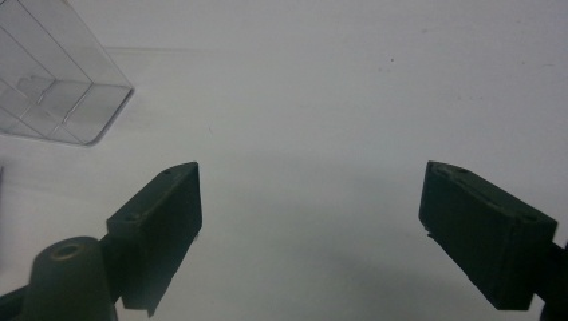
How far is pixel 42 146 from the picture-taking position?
0.685ft

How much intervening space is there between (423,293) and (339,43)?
0.573 ft

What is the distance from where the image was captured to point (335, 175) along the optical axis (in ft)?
0.518

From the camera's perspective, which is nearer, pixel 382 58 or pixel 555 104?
pixel 555 104

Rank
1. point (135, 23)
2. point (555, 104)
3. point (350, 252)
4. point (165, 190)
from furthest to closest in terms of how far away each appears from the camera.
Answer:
point (135, 23) > point (555, 104) > point (350, 252) > point (165, 190)

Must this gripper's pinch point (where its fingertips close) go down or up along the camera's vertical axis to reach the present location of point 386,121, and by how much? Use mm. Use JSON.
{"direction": "up", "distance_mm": 30}

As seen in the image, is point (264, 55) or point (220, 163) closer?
point (220, 163)

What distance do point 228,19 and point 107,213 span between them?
0.192 meters

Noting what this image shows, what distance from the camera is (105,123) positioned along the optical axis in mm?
210

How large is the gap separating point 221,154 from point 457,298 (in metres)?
0.138

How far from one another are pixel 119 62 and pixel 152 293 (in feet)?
0.806

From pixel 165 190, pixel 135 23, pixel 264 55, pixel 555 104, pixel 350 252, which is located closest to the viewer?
pixel 165 190

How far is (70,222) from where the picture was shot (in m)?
0.168

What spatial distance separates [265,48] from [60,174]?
0.169 metres

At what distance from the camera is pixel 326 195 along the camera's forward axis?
0.500ft

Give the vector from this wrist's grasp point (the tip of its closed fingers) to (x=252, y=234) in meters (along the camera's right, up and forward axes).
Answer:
(-0.024, -0.031, 0.035)

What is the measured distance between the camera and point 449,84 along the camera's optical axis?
0.180m

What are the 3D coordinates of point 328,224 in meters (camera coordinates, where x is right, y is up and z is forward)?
(0.022, -0.032, 0.144)

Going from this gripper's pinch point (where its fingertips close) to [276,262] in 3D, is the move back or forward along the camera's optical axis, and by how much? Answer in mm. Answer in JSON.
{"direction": "forward", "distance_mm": 25}

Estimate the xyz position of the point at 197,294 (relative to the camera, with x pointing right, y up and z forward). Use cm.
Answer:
(-4.0, -6.3, 13.5)

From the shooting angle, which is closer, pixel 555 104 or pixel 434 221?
pixel 434 221

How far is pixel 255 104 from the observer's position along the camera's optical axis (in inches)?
7.77

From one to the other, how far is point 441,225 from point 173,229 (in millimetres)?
78

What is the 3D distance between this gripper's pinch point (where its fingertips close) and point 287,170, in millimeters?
53

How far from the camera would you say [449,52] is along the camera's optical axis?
0.196 metres

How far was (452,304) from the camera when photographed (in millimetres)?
117

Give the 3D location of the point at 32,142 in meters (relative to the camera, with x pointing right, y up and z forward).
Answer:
(-0.185, 0.013, 0.213)
